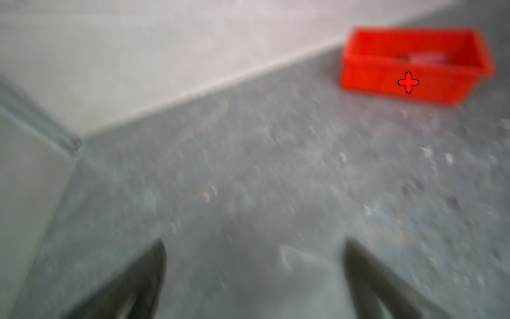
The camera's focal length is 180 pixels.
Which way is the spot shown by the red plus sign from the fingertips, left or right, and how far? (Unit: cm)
26.1 centimeters right
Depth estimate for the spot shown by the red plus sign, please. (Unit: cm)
29.7 centimeters
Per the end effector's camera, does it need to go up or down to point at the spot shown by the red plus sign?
up
